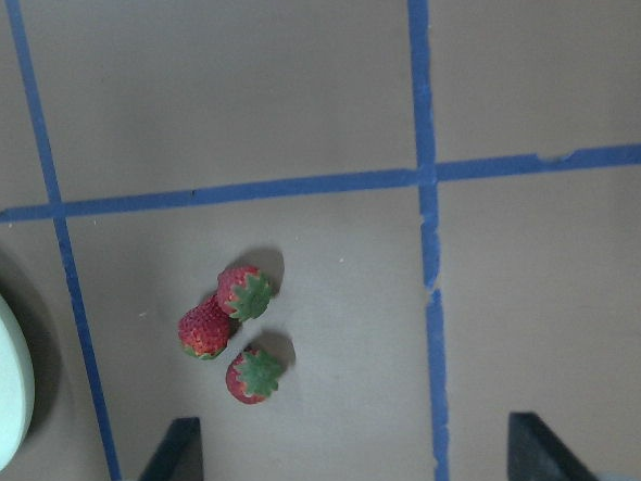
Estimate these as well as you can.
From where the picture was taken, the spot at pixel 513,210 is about 0.263 m away.
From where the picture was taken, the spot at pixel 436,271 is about 0.279 m away.
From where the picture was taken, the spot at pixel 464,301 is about 0.280 m away.
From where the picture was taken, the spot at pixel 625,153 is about 0.244 m away.
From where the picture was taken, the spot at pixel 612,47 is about 0.235 m away.
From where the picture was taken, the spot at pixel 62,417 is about 0.368 m away.
